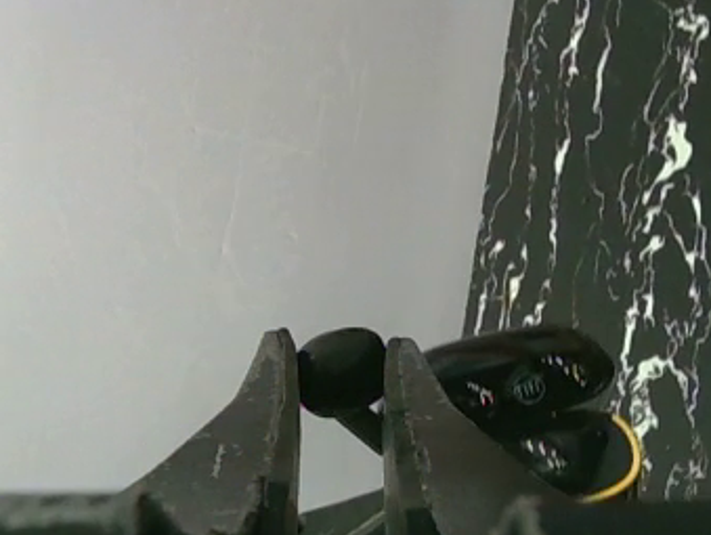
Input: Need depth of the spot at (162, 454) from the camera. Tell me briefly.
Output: The spot at (162, 454) has a depth from the camera of 27.0 inches.
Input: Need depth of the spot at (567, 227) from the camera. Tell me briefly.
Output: The spot at (567, 227) has a depth from the camera of 24.0 inches.
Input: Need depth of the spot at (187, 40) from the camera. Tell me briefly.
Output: The spot at (187, 40) has a depth from the camera of 26.9 inches.
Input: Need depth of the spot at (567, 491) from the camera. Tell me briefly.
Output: The spot at (567, 491) has a depth from the camera of 6.7 inches.
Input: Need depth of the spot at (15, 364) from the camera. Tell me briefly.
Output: The spot at (15, 364) has a depth from the camera of 25.4 inches.
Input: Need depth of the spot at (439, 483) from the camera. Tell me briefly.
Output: The spot at (439, 483) has a depth from the camera of 3.2 inches.
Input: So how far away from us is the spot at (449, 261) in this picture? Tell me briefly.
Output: Seen from the camera, the spot at (449, 261) lies at a depth of 29.9 inches.
